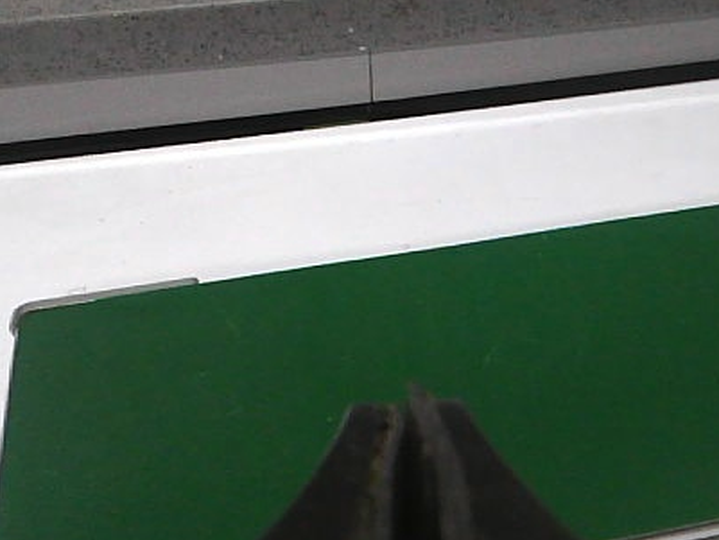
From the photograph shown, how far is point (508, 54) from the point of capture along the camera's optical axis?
0.561m

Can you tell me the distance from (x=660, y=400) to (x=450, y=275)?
10.3 cm

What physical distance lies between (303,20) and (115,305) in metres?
0.217

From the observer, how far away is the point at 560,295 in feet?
1.238

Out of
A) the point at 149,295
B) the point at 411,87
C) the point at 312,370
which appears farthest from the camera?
the point at 411,87

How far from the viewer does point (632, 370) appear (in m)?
0.349

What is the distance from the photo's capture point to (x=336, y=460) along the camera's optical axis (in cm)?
10.1

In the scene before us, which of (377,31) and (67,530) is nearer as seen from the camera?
(67,530)

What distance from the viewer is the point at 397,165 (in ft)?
1.788

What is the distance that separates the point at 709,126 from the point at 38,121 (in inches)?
16.57

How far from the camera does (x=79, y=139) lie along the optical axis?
1.860 feet

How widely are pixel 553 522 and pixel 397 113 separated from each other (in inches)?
20.20

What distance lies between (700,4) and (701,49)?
4.6 cm

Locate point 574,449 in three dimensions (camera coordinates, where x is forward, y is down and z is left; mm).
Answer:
(327, 67, -80)

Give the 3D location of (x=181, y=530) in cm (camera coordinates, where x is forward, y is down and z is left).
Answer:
(31.4, 9.1, 6.2)

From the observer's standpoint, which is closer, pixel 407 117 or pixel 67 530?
pixel 67 530

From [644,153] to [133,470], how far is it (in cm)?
36.6

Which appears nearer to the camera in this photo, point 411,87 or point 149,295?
point 149,295

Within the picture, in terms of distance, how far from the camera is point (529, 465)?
1.060ft

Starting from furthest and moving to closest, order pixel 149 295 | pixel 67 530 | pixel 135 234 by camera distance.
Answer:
pixel 135 234, pixel 149 295, pixel 67 530

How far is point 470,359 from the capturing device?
1.171 feet

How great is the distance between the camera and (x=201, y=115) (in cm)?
56.5

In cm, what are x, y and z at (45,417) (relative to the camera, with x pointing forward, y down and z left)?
(35.0, 5.7, 12.2)
